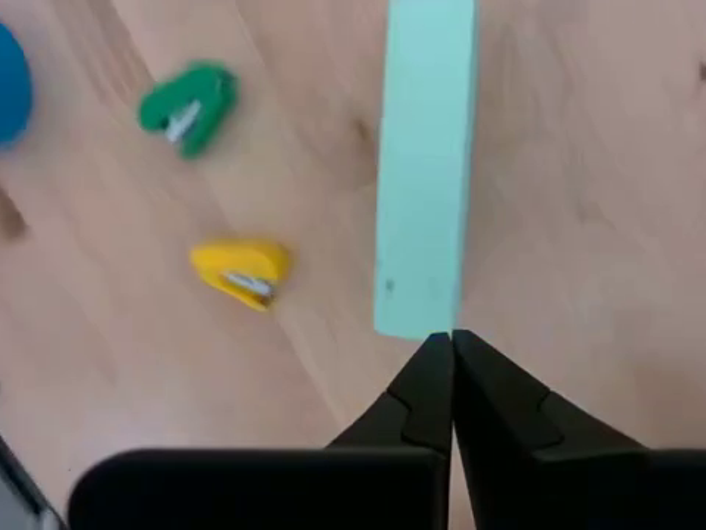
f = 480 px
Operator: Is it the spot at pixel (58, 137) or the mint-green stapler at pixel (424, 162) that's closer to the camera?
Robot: the mint-green stapler at pixel (424, 162)
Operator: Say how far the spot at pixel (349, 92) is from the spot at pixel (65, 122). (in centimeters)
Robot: 13.1 centimeters
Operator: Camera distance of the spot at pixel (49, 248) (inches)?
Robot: 9.7 inches
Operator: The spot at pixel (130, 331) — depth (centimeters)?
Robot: 25.0 centimeters
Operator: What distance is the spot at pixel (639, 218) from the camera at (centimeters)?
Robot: 17.9 centimeters
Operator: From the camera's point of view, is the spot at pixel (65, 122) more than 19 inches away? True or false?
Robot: false
